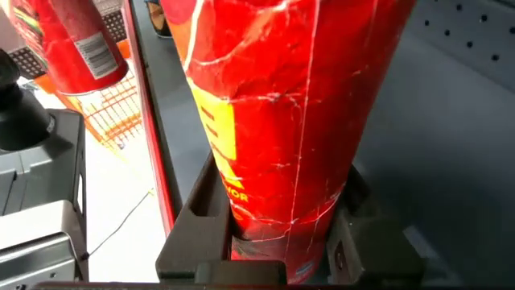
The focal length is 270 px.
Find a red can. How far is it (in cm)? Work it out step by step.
Location: (59, 25)
Opposite edges: (36, 55), (100, 15)
Size in the image = sqrt((100 - 36)^2 + (55 - 15)^2) = 75 px
True size: about 6.1 cm
Depth = focal length * true size / size in the image = 270 * 6.1 / 75 = 22.0 cm
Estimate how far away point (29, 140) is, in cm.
40.7
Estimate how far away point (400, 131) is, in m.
0.234
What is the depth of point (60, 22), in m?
0.206
